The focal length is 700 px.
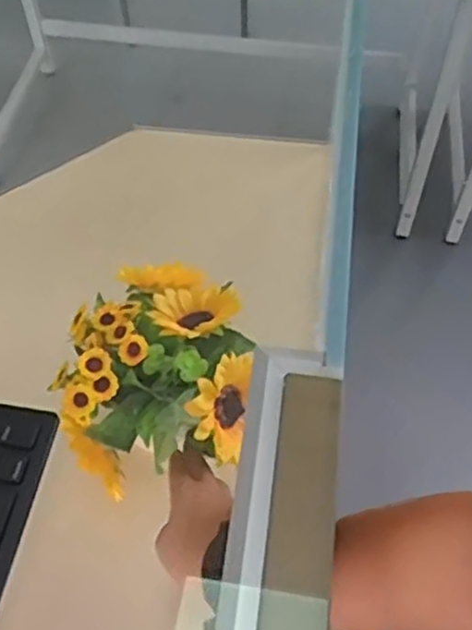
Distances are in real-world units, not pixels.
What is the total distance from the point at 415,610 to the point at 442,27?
117.1cm

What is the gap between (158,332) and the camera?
63.2 cm

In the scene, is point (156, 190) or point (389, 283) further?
point (389, 283)

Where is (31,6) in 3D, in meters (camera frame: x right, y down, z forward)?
(-0.567, -0.858, 1.871)

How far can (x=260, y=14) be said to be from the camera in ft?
6.304

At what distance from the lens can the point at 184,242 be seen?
94.7 centimetres

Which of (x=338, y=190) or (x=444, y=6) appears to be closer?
(x=338, y=190)

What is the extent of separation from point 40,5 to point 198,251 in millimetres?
1311

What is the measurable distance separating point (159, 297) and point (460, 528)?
36.0cm

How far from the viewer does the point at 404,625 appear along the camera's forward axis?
0.406 m

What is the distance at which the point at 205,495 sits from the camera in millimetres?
587

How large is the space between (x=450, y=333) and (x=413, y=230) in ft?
0.996

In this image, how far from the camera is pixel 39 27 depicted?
192.2 centimetres

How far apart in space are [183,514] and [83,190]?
1.705 ft

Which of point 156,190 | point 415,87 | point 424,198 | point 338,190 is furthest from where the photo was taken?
point 415,87

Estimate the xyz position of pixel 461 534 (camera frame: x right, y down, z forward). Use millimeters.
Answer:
(118, 112, 381)

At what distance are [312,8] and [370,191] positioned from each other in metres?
0.565

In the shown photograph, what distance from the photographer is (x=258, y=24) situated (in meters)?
1.956

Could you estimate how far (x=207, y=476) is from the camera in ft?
1.988

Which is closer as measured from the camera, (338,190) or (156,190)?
(338,190)

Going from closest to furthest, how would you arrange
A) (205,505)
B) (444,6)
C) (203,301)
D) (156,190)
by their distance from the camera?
(205,505)
(203,301)
(156,190)
(444,6)

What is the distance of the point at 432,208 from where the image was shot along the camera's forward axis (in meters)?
1.635

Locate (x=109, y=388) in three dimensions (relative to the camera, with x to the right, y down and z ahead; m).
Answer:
(-0.105, 0.059, 0.599)
